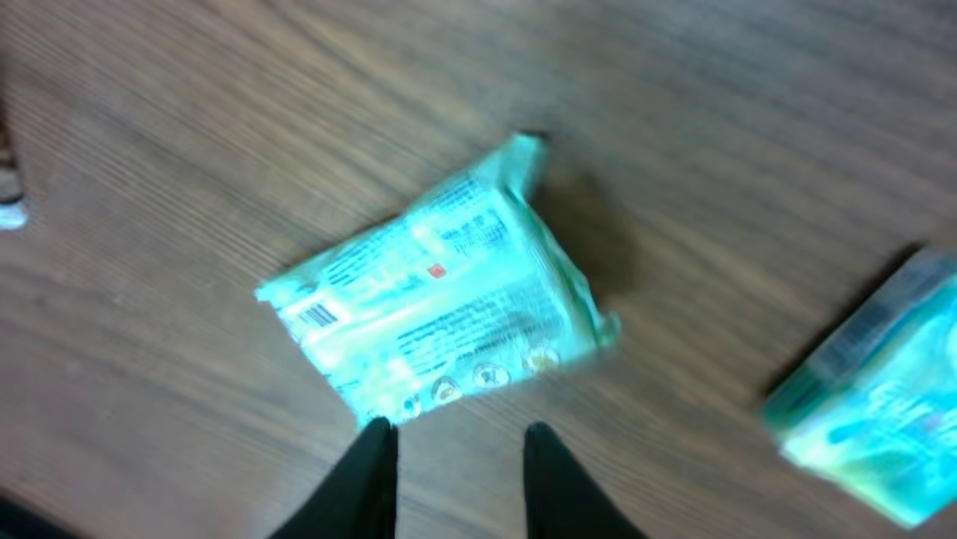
In which direction and by how much should the end effector translate sideways to align with the teal packet @ x=437, y=309? Tell me briefly.
From here, 13 millimeters to the left.

Robot self-check: advance 160 millimeters in gripper direction; still short of the teal packet @ x=437, y=309? Return a boolean.
false

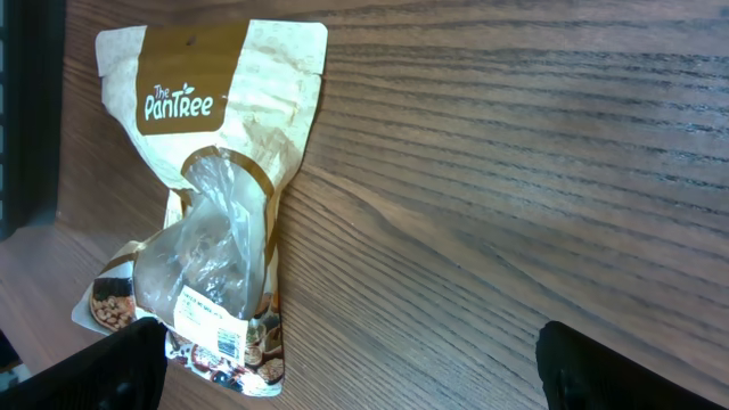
In which direction and by how much should the end effector translate sideways to align with the barcode @ x=229, y=337? Tell me briefly.
From here, 77 millimeters to the left.

Robot self-check: advance 42 millimeters in gripper direction; still short of the barcode @ x=229, y=337? Return a boolean.
true

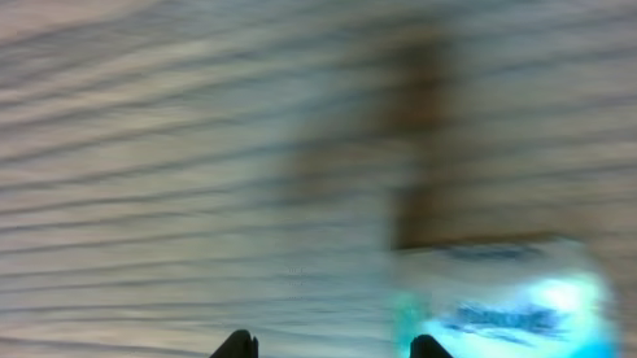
In which direction and by how much should the end effector translate sideways to align with the small teal packet @ x=511, y=300? Tell me briefly.
From here, 51 millimeters to the right.

Robot self-check: advance 79 millimeters in gripper direction; still short of the small teal packet @ x=511, y=300? Return a boolean.
false

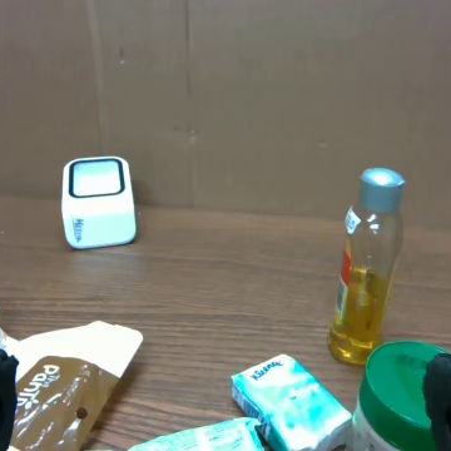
In which direction and by how much should the end effector translate sideways to align with the teal packet @ x=279, y=395? Tell me briefly.
From here, 33 millimeters to the right.

Robot self-check: advance 200 millimeters in gripper direction; still short of the teal packet @ x=279, y=395? Return a boolean.
false

